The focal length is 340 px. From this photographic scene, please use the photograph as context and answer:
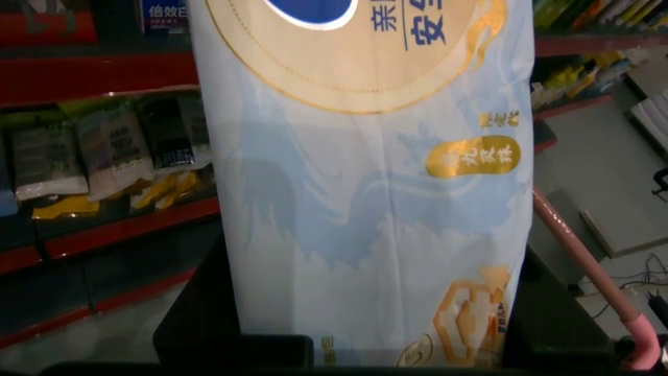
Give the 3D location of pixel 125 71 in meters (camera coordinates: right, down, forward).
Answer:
(-0.192, -0.110, 0.315)

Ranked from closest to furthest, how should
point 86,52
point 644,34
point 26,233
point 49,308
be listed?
point 86,52 → point 26,233 → point 49,308 → point 644,34

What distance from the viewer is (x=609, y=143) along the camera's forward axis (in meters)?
2.246

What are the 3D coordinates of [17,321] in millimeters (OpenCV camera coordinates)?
(-761, 319, 824)

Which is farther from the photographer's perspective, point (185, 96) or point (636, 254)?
point (636, 254)

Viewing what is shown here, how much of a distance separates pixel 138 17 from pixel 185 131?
0.325 m

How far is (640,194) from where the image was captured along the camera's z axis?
2.165m

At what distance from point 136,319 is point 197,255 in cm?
23.8

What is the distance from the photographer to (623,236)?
193.6 centimetres

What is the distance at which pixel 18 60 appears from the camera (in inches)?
10.66

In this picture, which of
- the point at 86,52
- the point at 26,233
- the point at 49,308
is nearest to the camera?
the point at 86,52

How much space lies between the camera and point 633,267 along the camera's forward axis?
6.063 ft

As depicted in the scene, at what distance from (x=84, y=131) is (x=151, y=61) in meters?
0.412

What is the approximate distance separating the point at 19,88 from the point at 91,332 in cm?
88.6

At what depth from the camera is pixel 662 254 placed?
1.988 meters

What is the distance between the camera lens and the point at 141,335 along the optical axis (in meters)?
0.950

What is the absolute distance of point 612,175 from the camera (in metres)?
2.123

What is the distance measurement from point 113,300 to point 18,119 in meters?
0.520

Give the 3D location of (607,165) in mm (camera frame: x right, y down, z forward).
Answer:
(1764, -153, 2147)

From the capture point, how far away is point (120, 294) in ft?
2.981

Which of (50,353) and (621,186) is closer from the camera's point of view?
(50,353)

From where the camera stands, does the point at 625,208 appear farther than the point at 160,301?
Yes

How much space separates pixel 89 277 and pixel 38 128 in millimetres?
462
